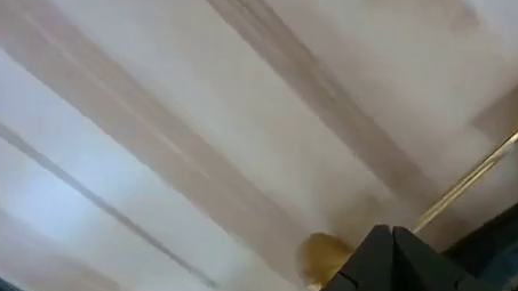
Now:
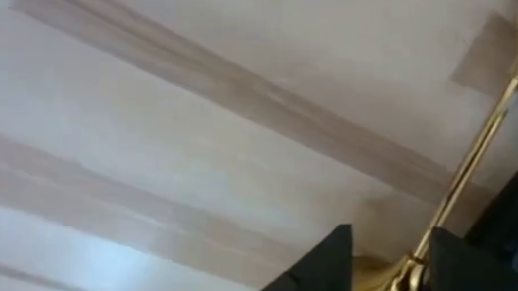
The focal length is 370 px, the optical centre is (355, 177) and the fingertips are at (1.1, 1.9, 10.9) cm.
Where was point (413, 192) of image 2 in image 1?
[404, 199]
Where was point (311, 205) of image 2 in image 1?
[319, 185]
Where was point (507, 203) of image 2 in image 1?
[479, 238]
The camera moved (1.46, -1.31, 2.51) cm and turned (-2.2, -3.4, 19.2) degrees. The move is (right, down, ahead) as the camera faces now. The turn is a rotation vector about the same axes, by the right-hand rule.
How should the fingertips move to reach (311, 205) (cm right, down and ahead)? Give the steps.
In image 1: (319, 185)
Lens distortion: small
With the camera's turn undone = (319, 185) rotated by (2.2, 3.4, -19.2) degrees = (343, 179)
Disparity in x = 343 − 311 = 32 px
Pixels from centre = 343 − 355 = -12 px
Depth = (focal length × move right − pixels from centre × move ahead) ÷ disparity = (370 × 1.46 − (-12) × 2.51) ÷ 32 = (540.2 − (-30.12)) ÷ 32 = 570.32 ÷ 32 = 17.8 cm
Right of the camera = (x − centre x) × depth ÷ focal length = (311 − 355) × 17.8 ÷ 370 = -2.1 cm
Down from the camera = (y − centre y) × depth ÷ focal length = (205 − 177) × 17.8 ÷ 370 = 1.3 cm
From the fingertips = (right, down, depth) − fingertips = (-2.1, 1.3, 17.8) − (1.1, 1.9, 10.9) = (-3.2, -0.6, 6.9) cm
Between the fingers? no
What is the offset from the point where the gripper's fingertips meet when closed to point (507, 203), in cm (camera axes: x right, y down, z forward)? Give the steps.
In image 1: (479, 238)
Lens distortion: small
With the camera's turn undone = (479, 238) rotated by (2.2, 3.4, -19.2) degrees = (514, 176)
Disparity in y = 176 − 203 = -27 px
Pixels from centre = 176 − 177 = -1 px
Depth = (focal length × move down − pixels from centre × move ahead) ÷ disparity = (370 × (-1.31) − (-1) × 2.51) ÷ (-27) = (-484.7 − (-2.51)) ÷ (-27) = -482.19 ÷ (-27) = 17.9 cm
Right of the camera = (x − centre x) × depth ÷ focal length = (507 − 355) × 17.9 ÷ 370 = 7.4 cm
Down from the camera = (y − centre y) × depth ÷ focal length = (203 − 177) × 17.9 ÷ 370 = 1.3 cm
From the fingertips = (right, down, depth) − fingertips = (7.4, 1.3, 17.9) − (1.1, 1.9, 10.9) = (6.3, -0.6, 7.0) cm
Between the fingers? no
